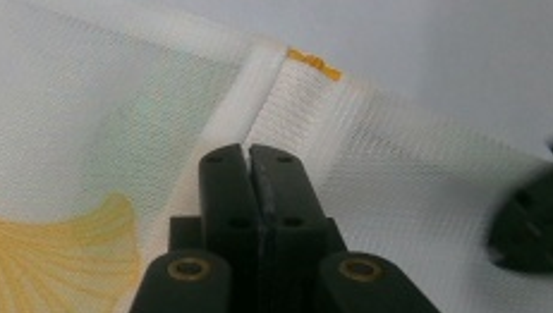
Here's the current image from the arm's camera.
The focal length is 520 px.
Give the depth of pixel column 242, row 280 relative to the camera. Measure in cm. Tell me briefly.
About 8 cm from the camera.

I'd like to know the distance between pixel column 99, row 89 and pixel column 448, row 134. Measure in cm. Tell me briefly.
~8 cm

What's the range from the camera to pixel column 99, row 89, in cm? Tell me briefly.
About 12 cm.

Estimate the true distance between pixel column 22, row 154 and pixel column 436, row 261. Measure in cm. Tell me briefly.
About 9 cm apart.

Does the camera see pixel column 465, row 80 from a shorter distance than pixel column 436, row 261?
no

which is nearer, pixel column 465, row 82 or pixel column 22, row 154
Tell me briefly.
Should be pixel column 22, row 154.

the depth at pixel column 448, row 134, in cm? Tell me briefly.
Estimated at 13 cm.

Quick check: how far is pixel column 242, row 280 from pixel column 465, row 82, in cm? Tell me briefly.
Just about 8 cm.

